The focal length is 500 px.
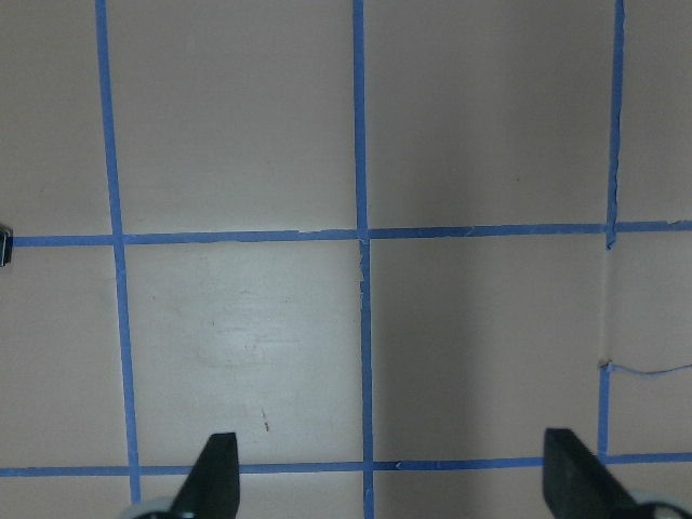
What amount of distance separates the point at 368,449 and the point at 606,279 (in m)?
0.293

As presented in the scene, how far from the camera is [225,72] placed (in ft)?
1.553

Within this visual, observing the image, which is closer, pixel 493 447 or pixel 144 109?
pixel 144 109

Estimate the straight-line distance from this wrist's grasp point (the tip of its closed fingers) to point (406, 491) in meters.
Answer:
0.406

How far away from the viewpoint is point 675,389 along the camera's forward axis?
0.509 metres

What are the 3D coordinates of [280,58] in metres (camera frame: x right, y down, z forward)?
(-0.064, -0.191, 0.472)

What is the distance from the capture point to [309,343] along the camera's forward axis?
50.3 cm

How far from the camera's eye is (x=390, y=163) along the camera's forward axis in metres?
0.483

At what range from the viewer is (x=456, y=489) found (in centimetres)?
52.0

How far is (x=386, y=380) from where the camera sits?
0.507 metres

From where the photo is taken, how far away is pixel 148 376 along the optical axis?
1.663 ft

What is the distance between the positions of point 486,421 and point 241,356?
0.257 m

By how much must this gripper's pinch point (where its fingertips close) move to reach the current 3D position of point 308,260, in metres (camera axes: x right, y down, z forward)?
(-0.052, -0.059, 0.333)

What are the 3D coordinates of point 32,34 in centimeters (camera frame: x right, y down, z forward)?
(-29.7, -21.4, 46.9)

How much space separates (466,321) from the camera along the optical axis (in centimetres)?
50.1

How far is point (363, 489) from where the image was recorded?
520mm

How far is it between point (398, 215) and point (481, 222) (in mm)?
82

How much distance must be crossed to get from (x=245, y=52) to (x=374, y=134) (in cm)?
14.3

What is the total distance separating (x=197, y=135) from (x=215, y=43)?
0.285 ft

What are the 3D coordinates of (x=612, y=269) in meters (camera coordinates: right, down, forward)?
(0.260, 0.008, 0.495)

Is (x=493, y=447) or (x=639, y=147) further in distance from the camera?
(x=493, y=447)

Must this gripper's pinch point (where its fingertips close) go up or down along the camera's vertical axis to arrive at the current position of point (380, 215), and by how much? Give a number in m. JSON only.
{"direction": "up", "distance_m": 0.102}

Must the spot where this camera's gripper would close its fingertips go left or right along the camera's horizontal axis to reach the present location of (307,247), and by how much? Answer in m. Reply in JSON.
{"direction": "left", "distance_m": 0.053}

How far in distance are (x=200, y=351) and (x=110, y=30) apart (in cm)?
31.8
